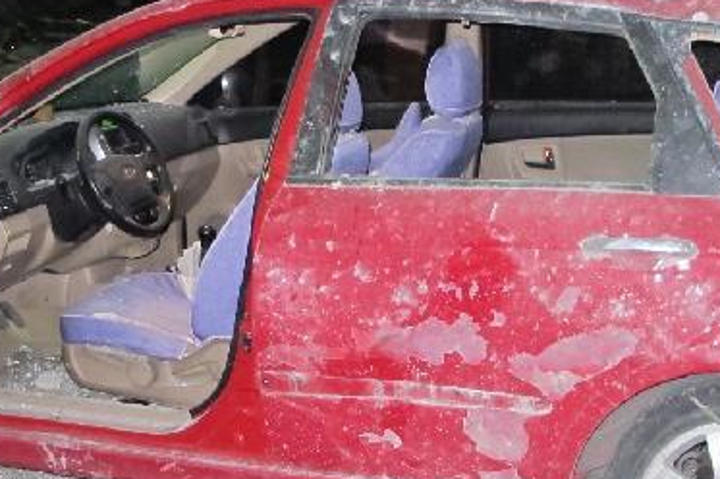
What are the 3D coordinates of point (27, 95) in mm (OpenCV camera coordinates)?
(-993, -430, 4488)

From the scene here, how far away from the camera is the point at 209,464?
429 cm

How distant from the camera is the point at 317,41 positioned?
415cm

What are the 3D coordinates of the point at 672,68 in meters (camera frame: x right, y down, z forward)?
(0.79, -0.43, 3.88)

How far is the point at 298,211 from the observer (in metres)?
4.06

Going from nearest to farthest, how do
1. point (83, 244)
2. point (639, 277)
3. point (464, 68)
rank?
point (639, 277), point (464, 68), point (83, 244)

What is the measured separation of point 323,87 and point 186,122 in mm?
1771

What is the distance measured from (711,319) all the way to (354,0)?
1281 millimetres

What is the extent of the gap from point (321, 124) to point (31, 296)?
1915 mm

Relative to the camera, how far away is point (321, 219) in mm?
4035

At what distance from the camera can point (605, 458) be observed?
410 cm

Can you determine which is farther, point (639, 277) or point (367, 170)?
point (367, 170)

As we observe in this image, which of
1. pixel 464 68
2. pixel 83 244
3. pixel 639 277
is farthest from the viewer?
pixel 83 244

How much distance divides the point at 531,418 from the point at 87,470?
1.38 m

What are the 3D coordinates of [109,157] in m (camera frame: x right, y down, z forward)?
(-0.85, -0.28, 5.12)

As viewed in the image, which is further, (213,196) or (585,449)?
(213,196)

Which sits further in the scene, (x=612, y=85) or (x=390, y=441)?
(x=612, y=85)

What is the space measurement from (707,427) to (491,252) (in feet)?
2.30

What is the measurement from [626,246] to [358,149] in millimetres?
1062

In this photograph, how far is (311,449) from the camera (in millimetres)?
4168

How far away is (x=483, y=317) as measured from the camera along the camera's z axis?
12.8 feet

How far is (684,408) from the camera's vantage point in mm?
3895

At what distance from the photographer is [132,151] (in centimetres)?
518
